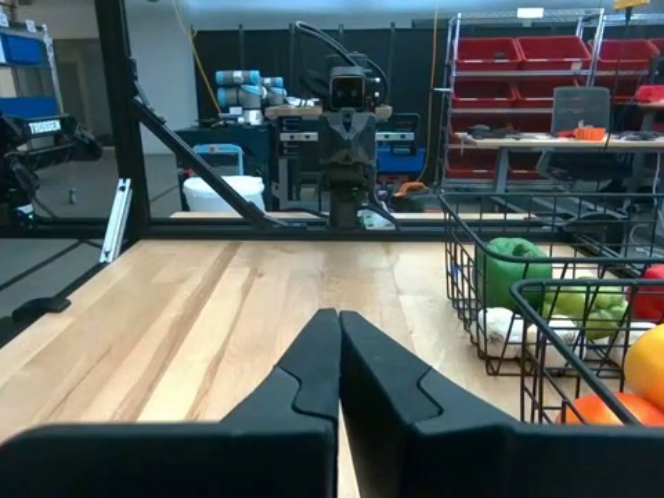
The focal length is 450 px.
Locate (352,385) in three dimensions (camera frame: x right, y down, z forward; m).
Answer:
(0.004, 0.026, 0.086)

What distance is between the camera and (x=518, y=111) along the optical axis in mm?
3471

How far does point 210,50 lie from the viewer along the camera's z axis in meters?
3.33

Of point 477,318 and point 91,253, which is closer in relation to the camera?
point 477,318

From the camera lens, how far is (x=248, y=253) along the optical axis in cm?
70.0

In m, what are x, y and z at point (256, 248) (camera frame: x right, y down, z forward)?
(-0.123, -0.001, 0.721)

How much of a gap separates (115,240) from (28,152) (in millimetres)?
289

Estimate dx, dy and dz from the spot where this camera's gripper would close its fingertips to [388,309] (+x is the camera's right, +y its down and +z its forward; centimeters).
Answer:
(6.2, 5.1, 41.9)

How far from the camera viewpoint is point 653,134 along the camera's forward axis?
3.21 metres

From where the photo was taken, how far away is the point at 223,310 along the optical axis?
51.6 centimetres

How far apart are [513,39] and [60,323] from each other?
3752 millimetres

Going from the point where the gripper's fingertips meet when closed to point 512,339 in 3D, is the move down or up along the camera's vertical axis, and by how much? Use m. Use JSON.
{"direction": "down", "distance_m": 0.062}

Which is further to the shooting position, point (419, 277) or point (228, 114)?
point (228, 114)

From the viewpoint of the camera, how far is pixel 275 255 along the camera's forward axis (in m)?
0.69

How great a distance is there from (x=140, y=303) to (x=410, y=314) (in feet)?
1.06

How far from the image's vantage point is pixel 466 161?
3615 millimetres

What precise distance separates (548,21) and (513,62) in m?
0.39

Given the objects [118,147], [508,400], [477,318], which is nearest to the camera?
[508,400]

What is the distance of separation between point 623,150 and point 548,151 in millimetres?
435

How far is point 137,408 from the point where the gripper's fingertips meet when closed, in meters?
0.31

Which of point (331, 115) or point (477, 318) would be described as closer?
point (477, 318)

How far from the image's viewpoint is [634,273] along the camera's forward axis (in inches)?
23.77

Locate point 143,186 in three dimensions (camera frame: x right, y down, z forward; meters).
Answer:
(-0.320, -0.107, 0.738)

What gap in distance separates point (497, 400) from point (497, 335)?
0.211 feet

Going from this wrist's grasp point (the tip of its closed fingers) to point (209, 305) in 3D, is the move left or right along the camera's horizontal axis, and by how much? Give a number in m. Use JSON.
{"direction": "left", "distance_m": 0.150}

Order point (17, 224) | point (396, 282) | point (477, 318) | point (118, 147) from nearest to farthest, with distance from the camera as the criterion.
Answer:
point (477, 318), point (396, 282), point (118, 147), point (17, 224)

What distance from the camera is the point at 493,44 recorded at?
3448 mm
